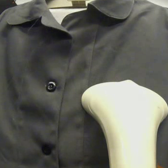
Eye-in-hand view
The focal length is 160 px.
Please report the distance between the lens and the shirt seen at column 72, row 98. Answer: 8.7 in
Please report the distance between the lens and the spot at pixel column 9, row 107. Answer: 9.0 in
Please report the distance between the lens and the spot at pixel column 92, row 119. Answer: 8.3 in
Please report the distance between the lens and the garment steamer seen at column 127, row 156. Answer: 4.1 in
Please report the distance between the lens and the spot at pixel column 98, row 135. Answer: 8.0 in
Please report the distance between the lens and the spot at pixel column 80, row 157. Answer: 7.7 in
